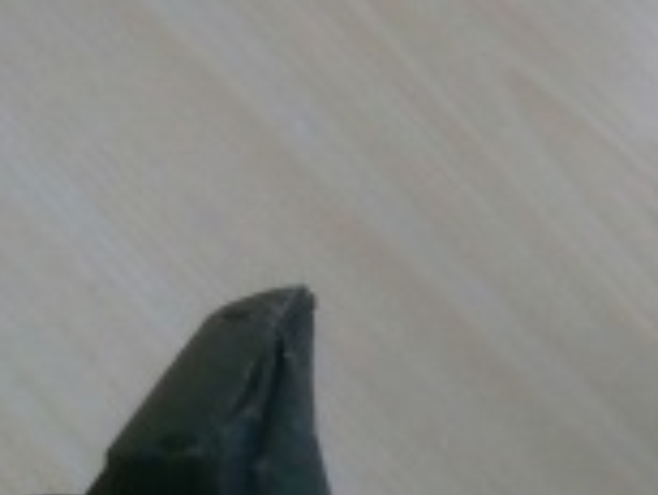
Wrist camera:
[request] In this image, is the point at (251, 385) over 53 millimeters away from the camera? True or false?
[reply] true
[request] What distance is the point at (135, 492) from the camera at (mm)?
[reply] Maybe 72 millimeters.
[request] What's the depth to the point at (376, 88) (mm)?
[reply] Looks like 234 millimeters.
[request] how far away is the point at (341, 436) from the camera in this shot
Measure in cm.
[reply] Close to 18.5 centimeters.
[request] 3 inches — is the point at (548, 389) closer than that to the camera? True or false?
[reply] false
